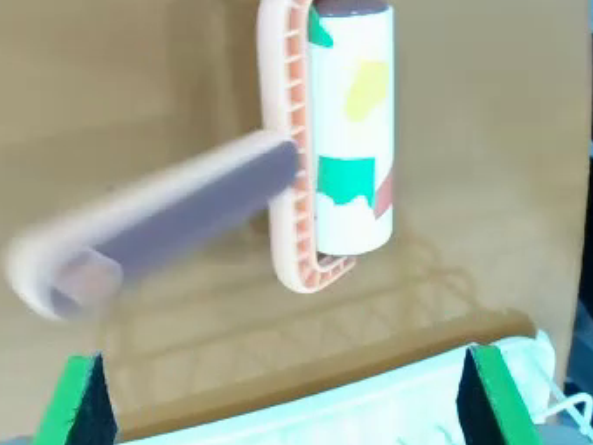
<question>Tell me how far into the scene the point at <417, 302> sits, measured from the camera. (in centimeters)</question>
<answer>About 34.5 cm.</answer>
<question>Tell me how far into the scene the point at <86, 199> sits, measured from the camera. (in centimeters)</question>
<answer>About 26.8 cm.</answer>
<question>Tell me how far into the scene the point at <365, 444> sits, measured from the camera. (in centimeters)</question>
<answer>About 32.2 cm.</answer>
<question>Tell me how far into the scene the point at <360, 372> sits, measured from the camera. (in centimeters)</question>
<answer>About 35.6 cm.</answer>
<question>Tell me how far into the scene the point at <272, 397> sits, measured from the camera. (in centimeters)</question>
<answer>About 34.7 cm.</answer>
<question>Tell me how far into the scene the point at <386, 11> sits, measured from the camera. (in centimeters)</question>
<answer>About 22.4 cm.</answer>
